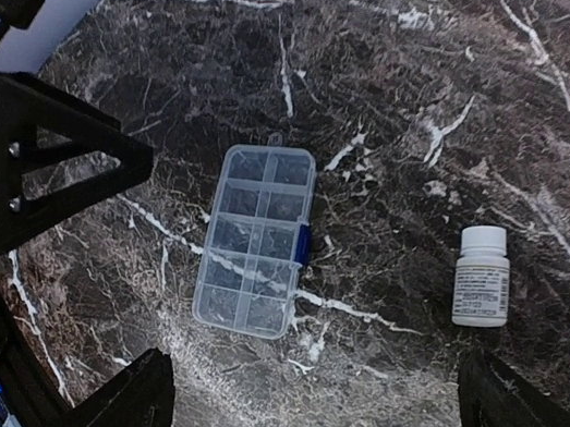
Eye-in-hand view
In a top-bottom mirrored copy of this photo, which side shows the white cap at (478, 239), left or right? right
If the white cap at (478, 239) were pushed a little toward the left edge of the frame, would it get farther from the centre? no
